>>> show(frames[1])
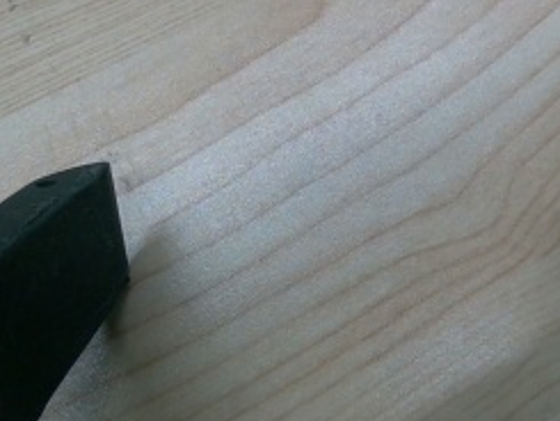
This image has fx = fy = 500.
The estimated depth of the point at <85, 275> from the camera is 78 mm.
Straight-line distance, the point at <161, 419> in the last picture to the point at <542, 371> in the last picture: 70 mm.
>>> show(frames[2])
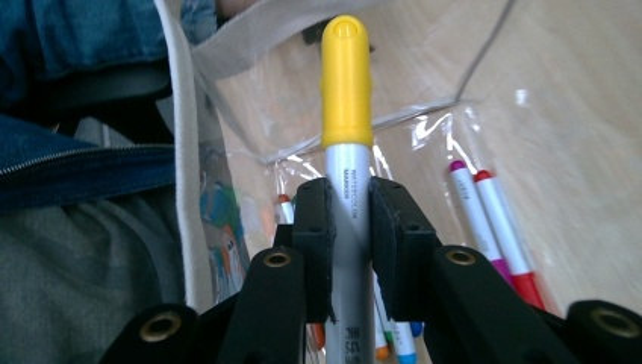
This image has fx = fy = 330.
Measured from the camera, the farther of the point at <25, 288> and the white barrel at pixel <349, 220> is the point at <25, 288>.
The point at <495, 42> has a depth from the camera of 333 mm.
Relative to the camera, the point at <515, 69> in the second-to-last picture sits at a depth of 109 mm.
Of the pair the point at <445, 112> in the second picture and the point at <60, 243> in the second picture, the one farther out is the point at <445, 112> in the second picture.
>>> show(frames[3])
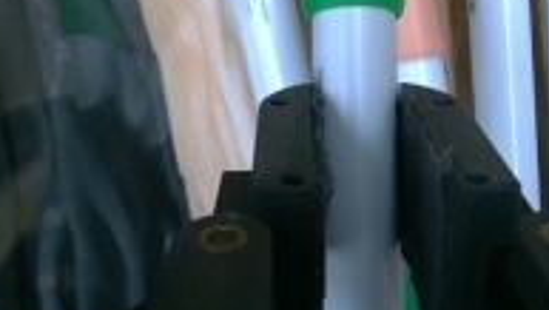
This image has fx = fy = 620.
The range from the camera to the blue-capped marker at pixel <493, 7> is 147 mm.
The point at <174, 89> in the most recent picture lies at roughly 193 mm from the camera.
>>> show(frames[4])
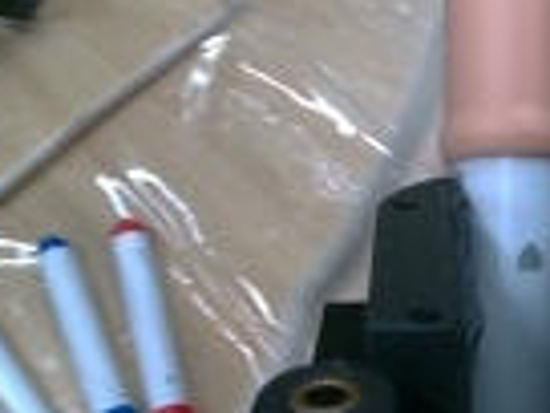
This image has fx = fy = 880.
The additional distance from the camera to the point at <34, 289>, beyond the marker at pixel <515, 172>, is 293 mm.
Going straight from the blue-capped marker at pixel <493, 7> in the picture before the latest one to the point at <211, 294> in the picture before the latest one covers 113 mm.
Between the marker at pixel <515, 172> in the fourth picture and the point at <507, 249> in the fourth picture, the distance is 11 mm.
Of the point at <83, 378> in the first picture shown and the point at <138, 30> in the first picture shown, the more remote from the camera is the point at <138, 30> in the first picture shown.
